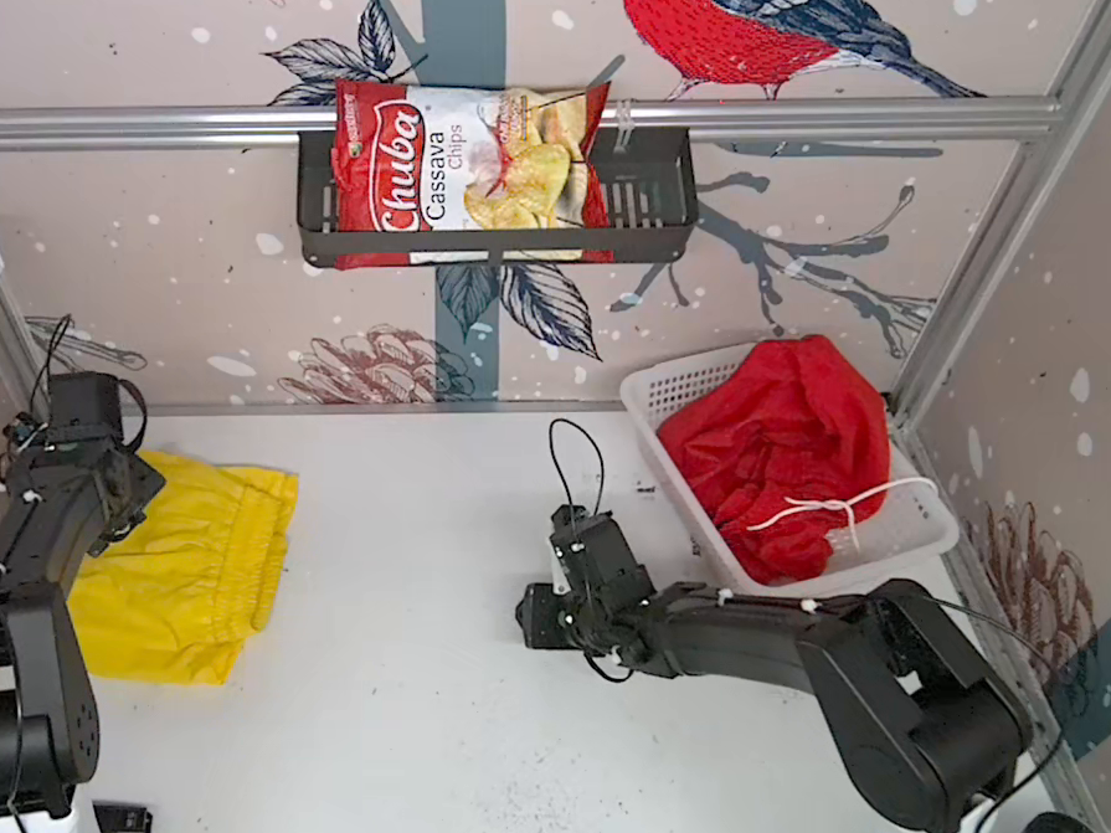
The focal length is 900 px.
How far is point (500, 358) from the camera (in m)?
1.25
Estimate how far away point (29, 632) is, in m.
0.53
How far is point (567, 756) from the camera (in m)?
0.92
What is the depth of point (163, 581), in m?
1.02
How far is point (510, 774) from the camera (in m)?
0.91
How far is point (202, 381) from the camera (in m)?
1.26
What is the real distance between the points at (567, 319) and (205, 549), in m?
0.56
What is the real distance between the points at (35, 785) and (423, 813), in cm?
44.0
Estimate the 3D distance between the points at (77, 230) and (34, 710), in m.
0.74
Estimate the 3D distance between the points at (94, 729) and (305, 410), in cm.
75.6
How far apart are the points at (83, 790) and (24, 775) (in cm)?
5.6
